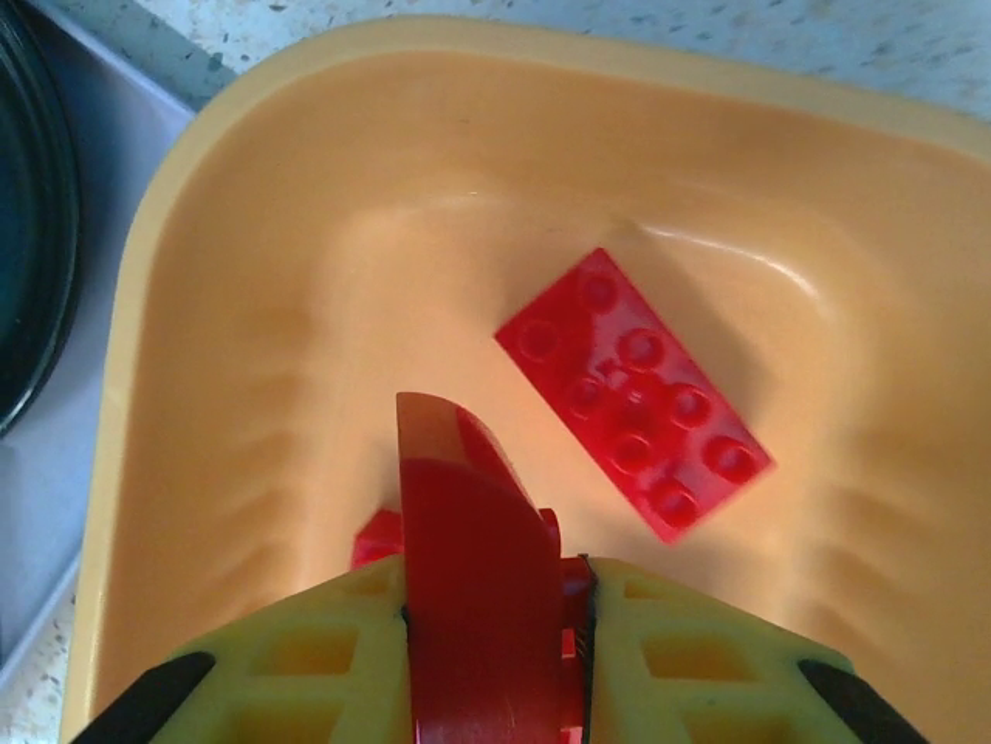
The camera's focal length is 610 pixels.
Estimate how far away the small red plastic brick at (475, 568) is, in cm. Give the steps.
Real size ~ 1.9 cm
Edge pixels: (405, 570), (562, 566)
Apparent size = sqrt((562 - 405)**2 + (570 - 566)**2) = 157 px
Distance from the camera = focal length * real size / apparent size = 610 * 1.9 / 157 = 7.4 cm
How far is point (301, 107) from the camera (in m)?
0.096
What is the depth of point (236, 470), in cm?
13.7
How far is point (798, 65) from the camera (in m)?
0.147
